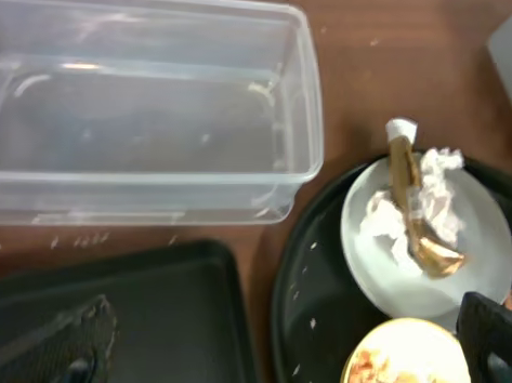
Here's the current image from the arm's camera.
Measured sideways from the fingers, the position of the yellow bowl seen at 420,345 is 11.2 cm to the right.
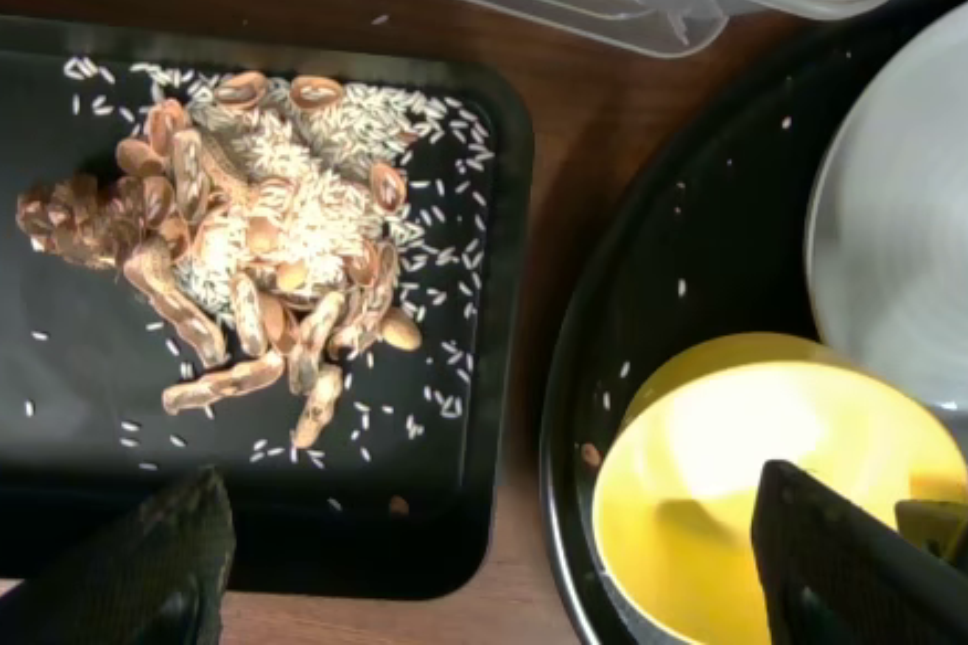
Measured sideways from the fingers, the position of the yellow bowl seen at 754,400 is 9.9 cm to the right.
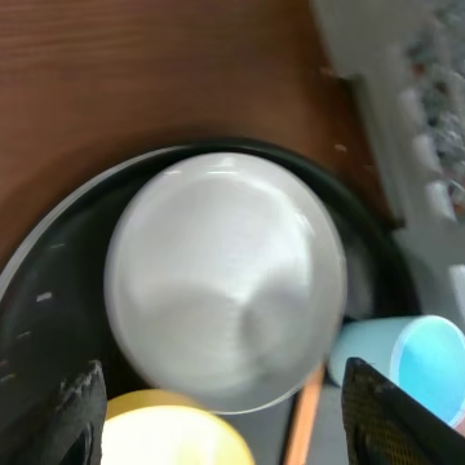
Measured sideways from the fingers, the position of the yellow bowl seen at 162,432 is 3.9 cm to the left.
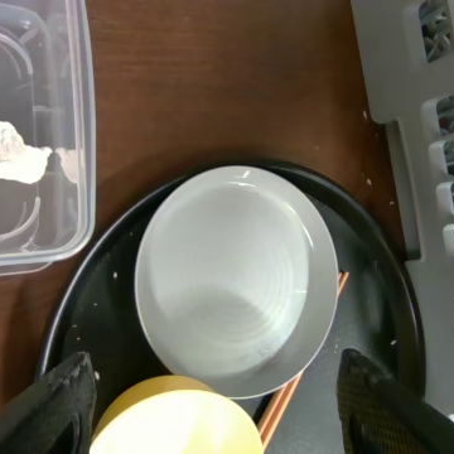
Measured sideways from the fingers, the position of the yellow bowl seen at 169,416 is 3.1 cm to the left.
